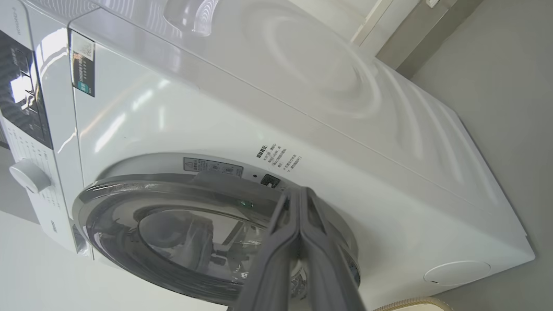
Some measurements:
**Question:** Check which of the white washing machine near (322, 121) and the washing machine door near (165, 236) is farther from the camera. Answer in JSON.
**Answer:** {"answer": "washing machine door"}

**Question:** Which is the far one, the spot at pixel (365, 156) or the spot at pixel (360, 106)? Answer in JSON.
**Answer:** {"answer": "spot at pixel (360, 106)"}

**Question:** how far the white washing machine near (322, 121) from the washing machine door near (165, 236)
Measure in inches. Answer in JSON.
**Answer:** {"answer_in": 14.1}

**Question:** What depth does the camera see the spot at pixel (369, 267) at, in inches? Answer in JSON.
**Answer:** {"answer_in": 16.1}

**Question:** is the spot at pixel (399, 251) closer than 10 inches to the camera
Answer in JSON.
**Answer:** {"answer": false}

**Question:** In terms of distance from the camera, does the spot at pixel (367, 2) exceed the spot at pixel (101, 159)? Answer in JSON.
**Answer:** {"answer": true}

**Question:** For the log: distance between the spot at pixel (367, 2) and the spot at pixel (365, 156), in inches? Answer in JSON.
**Answer:** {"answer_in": 30.2}

**Question:** Depth estimate for the spot at pixel (527, 128), please. Measure in inches. Answer in JSON.
**Answer:** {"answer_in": 18.7}

